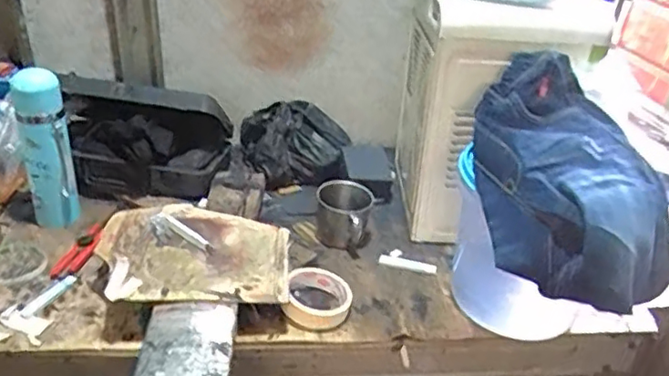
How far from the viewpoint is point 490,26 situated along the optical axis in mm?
768

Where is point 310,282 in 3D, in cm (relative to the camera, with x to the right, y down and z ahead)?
(-3.3, 12.7, 82.6)

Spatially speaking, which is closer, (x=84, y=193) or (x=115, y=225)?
(x=115, y=225)

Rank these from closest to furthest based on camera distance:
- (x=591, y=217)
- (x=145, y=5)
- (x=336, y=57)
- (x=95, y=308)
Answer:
(x=591, y=217), (x=95, y=308), (x=145, y=5), (x=336, y=57)

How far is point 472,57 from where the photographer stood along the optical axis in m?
0.78

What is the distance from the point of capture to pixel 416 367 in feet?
2.63

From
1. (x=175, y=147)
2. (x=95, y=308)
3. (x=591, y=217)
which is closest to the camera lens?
(x=591, y=217)

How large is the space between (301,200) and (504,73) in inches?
16.14

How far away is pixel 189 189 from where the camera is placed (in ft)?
3.16

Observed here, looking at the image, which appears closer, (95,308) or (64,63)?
(95,308)

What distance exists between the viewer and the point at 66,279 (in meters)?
0.82

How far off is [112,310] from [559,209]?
55.2cm

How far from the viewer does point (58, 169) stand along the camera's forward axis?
880 millimetres

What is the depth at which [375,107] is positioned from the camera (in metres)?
1.16

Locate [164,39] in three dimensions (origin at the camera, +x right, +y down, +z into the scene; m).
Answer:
(-0.318, -0.277, 1.146)

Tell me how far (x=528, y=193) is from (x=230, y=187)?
0.48m

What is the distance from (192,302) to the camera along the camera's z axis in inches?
28.03

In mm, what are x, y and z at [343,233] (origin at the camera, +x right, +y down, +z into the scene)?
(13, 66, 897)

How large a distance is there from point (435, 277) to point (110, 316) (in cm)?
43.3

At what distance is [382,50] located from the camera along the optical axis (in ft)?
3.68

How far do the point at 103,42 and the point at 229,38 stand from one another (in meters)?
0.23

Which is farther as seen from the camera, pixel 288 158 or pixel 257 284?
pixel 288 158

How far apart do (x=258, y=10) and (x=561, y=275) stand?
0.74 m
